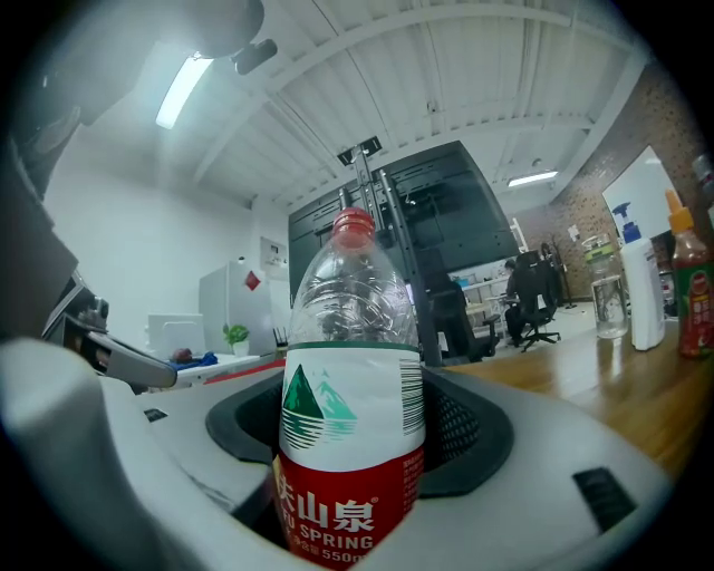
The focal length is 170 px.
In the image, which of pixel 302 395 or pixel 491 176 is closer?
pixel 302 395

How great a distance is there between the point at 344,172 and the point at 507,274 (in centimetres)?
313.1

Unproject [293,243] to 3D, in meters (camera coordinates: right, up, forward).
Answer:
(-0.430, 0.280, 1.147)

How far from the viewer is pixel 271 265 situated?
235.3cm

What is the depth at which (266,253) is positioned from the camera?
7.583 feet

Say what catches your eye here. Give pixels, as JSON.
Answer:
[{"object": "bottle", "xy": [347, 335]}]

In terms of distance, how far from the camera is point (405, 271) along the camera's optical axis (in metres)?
0.70

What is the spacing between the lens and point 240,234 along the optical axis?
215.7 cm

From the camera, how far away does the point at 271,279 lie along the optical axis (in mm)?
2294

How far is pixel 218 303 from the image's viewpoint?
4.313 ft

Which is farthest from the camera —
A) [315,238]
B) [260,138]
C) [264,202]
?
[264,202]

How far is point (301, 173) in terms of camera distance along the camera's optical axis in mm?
2276

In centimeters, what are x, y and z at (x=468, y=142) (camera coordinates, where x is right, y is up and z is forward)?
(165.3, 204.8, 174.0)

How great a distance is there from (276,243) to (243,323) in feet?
5.10

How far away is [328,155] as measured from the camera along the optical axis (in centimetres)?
205.2

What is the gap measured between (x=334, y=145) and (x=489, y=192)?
2124 mm

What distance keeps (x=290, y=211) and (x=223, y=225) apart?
1.28m

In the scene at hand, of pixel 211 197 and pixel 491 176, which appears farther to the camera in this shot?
pixel 491 176
